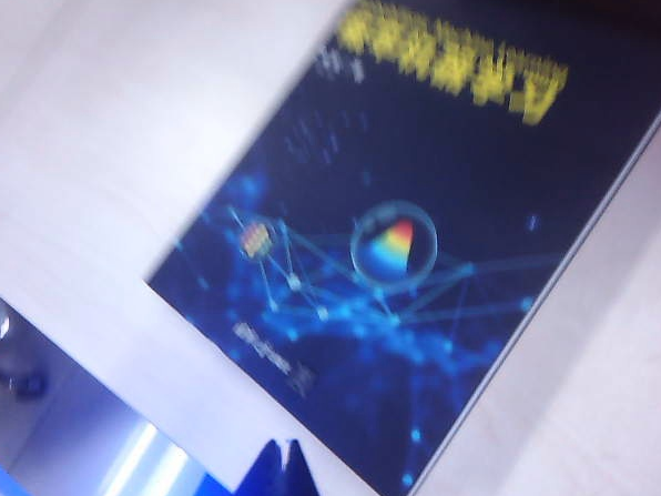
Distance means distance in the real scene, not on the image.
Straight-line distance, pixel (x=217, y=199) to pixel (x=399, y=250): 12.5 centimeters.
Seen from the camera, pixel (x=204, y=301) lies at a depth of 29.9 centimeters.
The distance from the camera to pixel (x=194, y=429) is 29.6 centimeters.
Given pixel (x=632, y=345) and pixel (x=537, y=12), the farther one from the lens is pixel (x=537, y=12).
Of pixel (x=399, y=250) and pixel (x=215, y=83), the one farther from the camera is pixel (x=215, y=83).
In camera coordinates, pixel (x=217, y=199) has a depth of 32.2 centimeters.
